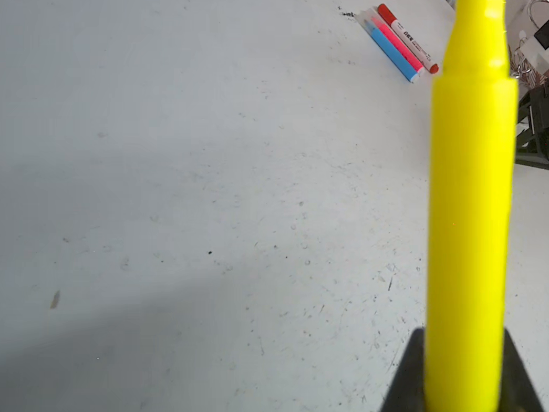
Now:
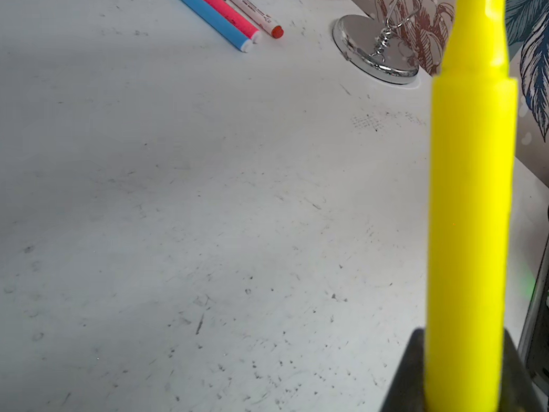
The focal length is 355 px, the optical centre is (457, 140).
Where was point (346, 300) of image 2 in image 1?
hidden
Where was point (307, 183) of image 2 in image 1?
hidden
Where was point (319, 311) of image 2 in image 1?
hidden
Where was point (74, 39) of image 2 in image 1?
[317, 63]
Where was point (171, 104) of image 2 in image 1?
[369, 118]
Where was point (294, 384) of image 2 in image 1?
hidden
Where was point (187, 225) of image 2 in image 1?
[381, 210]
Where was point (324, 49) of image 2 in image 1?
hidden
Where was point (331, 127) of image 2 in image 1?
hidden
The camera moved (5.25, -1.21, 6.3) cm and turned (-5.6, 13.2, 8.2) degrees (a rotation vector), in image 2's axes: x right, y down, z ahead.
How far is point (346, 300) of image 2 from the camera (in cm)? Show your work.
Match in image 1: hidden, so can't triangulate
Depth by eye ≈ 28.3 cm
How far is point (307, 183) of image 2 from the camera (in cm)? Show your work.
Match in image 1: hidden, so can't triangulate
Depth by eye ≈ 33.6 cm
